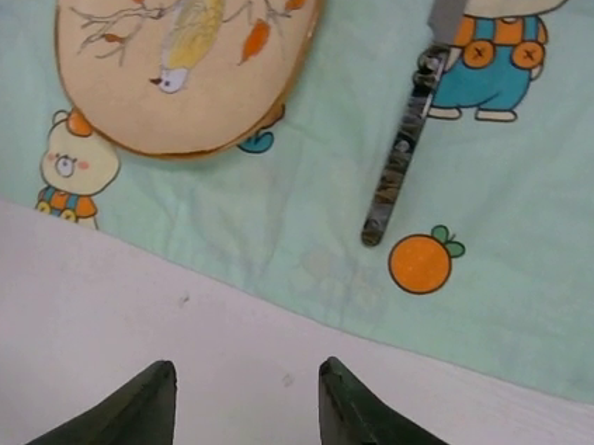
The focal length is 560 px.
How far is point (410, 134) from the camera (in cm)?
30.3
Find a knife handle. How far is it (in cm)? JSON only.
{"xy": [433, 61], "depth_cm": 29.7}
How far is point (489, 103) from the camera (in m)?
0.29
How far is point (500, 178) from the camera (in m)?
0.29
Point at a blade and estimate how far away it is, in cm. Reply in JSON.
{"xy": [441, 9], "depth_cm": 29.7}
